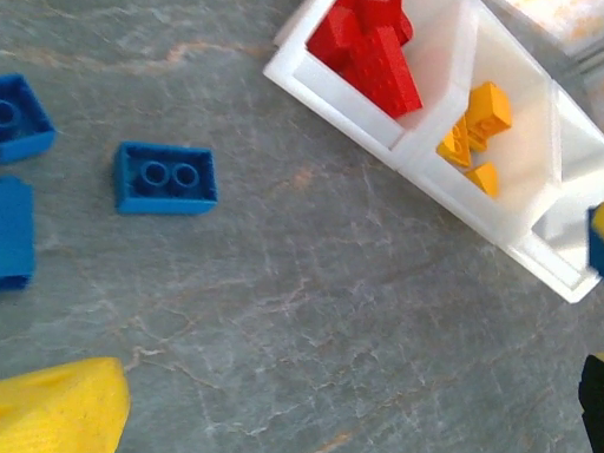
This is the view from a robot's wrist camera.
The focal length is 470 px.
On the horizontal interval spanning the centers of the red lego at pixel [386, 81] and the blue brick at pixel [159, 179], which end, left or right, is the red lego at pixel [386, 81] at? Right
Suppose the blue brick at pixel [159, 179] leans over sideways onto the red lego at pixel [386, 81]. Which side of the blue brick at pixel [159, 179] should be propped, right or left, camera's view? Right
